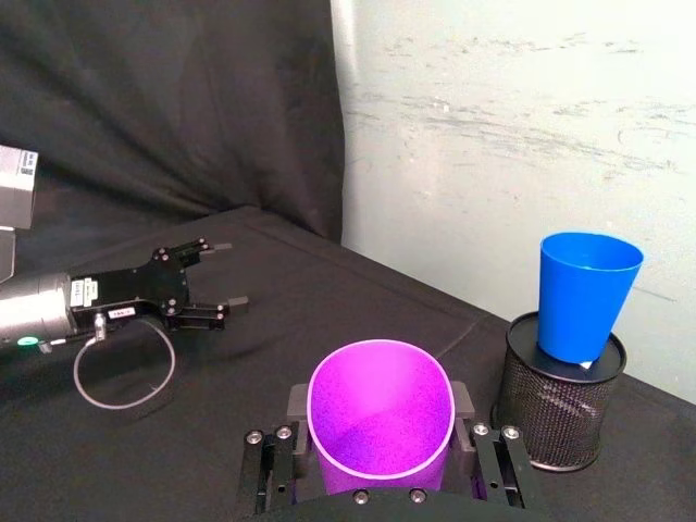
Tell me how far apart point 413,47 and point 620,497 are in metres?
0.768

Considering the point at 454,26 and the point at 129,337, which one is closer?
the point at 129,337

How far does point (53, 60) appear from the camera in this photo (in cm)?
60.9

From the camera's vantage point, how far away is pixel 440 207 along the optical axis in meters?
0.895

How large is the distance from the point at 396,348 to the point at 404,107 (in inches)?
31.62

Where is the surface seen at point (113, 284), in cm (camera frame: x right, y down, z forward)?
(-21.5, 2.1, 39.2)

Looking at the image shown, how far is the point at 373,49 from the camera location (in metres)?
0.888

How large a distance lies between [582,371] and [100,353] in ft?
1.630

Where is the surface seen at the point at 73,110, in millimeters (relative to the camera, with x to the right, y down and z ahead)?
(-419, -232, 649)

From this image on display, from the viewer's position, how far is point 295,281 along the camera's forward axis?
0.628 metres

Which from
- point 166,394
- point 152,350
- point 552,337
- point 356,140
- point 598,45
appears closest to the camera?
point 552,337

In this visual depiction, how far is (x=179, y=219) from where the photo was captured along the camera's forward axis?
0.839m

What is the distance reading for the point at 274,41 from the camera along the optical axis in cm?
75.7

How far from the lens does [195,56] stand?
2.330 feet

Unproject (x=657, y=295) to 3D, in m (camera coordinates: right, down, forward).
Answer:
(0.457, 0.050, 0.625)

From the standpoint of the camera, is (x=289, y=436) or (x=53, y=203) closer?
(x=289, y=436)

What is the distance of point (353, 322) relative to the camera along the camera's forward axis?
1.738 feet

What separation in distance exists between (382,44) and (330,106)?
0.161 metres

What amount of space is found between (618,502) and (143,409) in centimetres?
41.4

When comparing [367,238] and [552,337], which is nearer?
[552,337]

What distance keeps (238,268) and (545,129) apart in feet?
1.731

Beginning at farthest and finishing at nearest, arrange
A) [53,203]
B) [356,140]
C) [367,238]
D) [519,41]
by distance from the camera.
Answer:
1. [367,238]
2. [356,140]
3. [53,203]
4. [519,41]

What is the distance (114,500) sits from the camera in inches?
13.14
